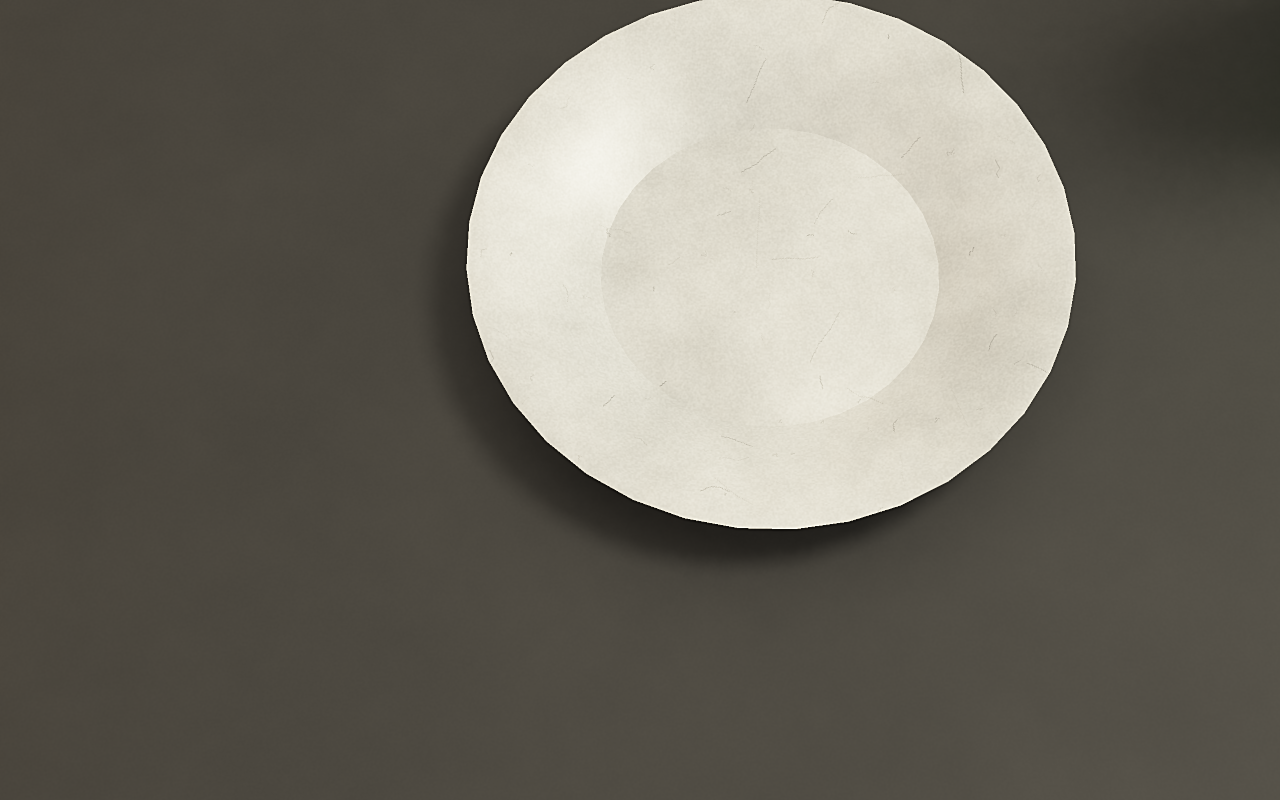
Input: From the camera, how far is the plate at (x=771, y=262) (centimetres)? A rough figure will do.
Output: 90
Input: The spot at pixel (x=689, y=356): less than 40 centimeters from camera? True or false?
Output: False.
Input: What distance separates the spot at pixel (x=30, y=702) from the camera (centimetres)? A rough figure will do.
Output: 85
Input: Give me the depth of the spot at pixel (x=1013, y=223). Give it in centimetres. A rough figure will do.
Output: 89
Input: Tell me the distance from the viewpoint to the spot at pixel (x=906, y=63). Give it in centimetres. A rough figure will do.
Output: 91
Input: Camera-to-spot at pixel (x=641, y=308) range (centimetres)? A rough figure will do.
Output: 89
